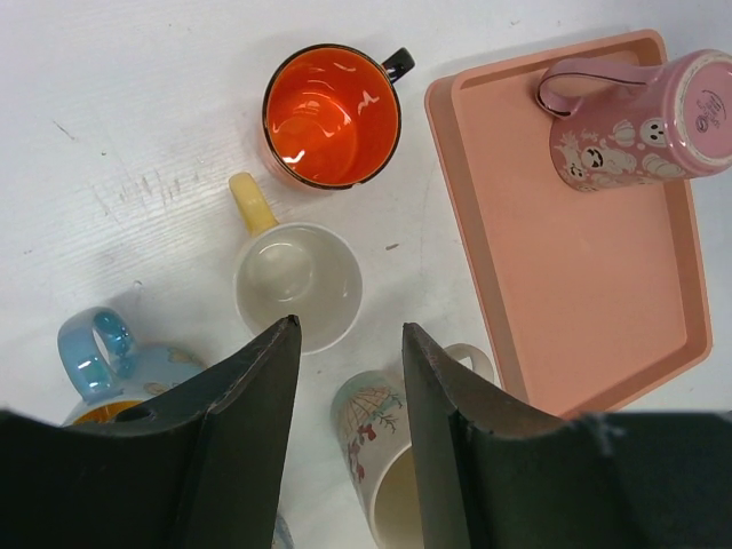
[INFO] the black handle @ (400, 63) lateral offset relative to the gripper (centimeters; use signs: + is right): 3
[INFO] required lateral move for the pink mug @ (657, 126): right
[INFO] forward distance from fingertips along the approach axis to the black handle @ (400, 63) (centimeters): 22
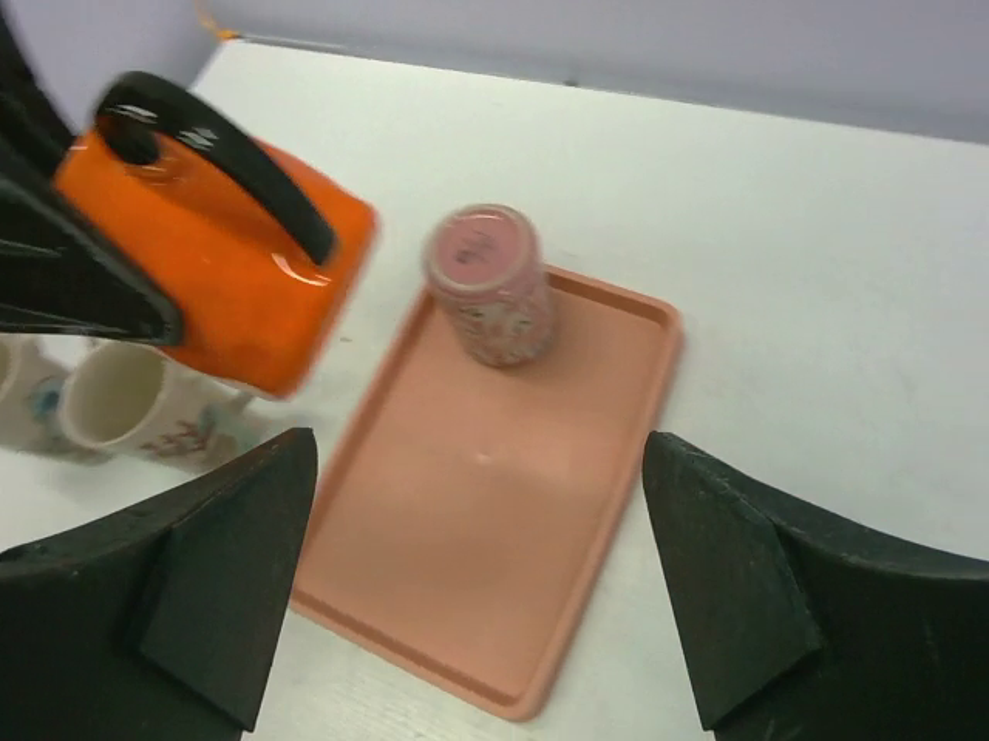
[INFO] the orange mug @ (244, 235) lateral offset relative to the gripper (centimeters; positive means right): -7
[INFO] required lateral move for the tray @ (475, 487): left
[INFO] forward distance from fingertips along the approach axis to the tray @ (475, 487) (centimeters): 16
